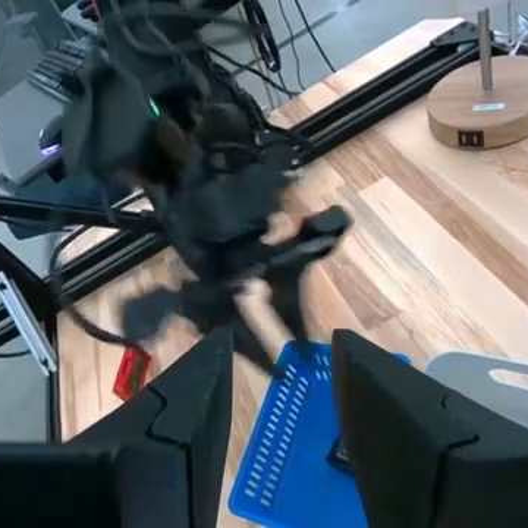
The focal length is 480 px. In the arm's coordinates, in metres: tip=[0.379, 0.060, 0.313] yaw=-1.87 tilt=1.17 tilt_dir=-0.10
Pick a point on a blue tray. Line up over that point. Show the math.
Blue tray: pixel (291, 492)
Where the gripper would land: below the picture
Offset right in the picture ≈ -0.110 m
Offset up in the picture ≈ 0.081 m
Picture right, in the arm's axes = (cos(yaw), sin(yaw)) = (cos(-1.87), sin(-1.87)) = (-0.295, -0.956)
Picture up, in the arm's axes = (-sin(yaw), cos(yaw)) = (0.956, -0.295)
Move = offset right × picture right + offset up × picture up = -0.110 × (-0.295, -0.956) + 0.081 × (0.956, -0.295) = (0.110, 0.081) m
New position = tip + move = (0.379, 0.060) + (0.110, 0.081) = (0.489, 0.141) m
Length of the move = √(0.110² + 0.081²) = 0.137 m
Lined up already (within 0.02 m)? 0.137 ≥ 0.02, so no
